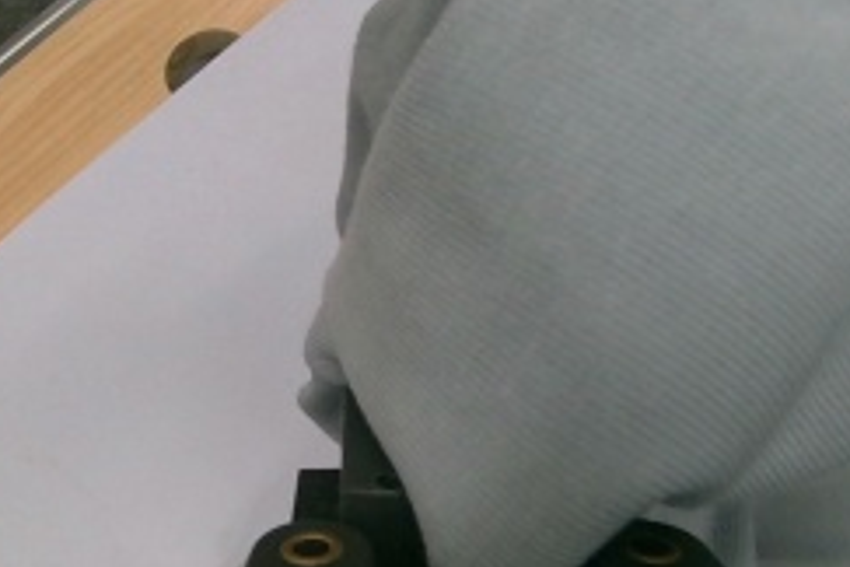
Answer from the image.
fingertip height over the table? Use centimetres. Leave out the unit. 20.3
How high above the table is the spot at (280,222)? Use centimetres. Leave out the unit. 0.0
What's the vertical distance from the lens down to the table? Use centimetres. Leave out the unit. 31.5
